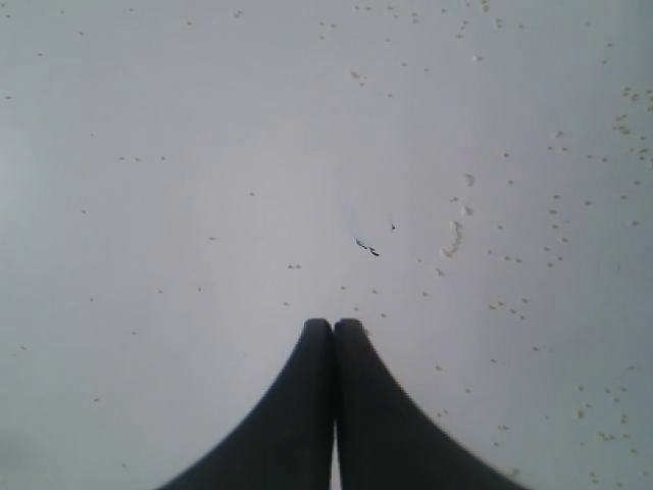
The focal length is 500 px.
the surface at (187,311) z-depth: 27.8 cm
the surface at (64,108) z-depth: 29.9 cm
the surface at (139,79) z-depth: 28.9 cm
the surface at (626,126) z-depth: 23.3 cm
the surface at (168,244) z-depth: 28.1 cm
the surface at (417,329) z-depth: 25.0 cm
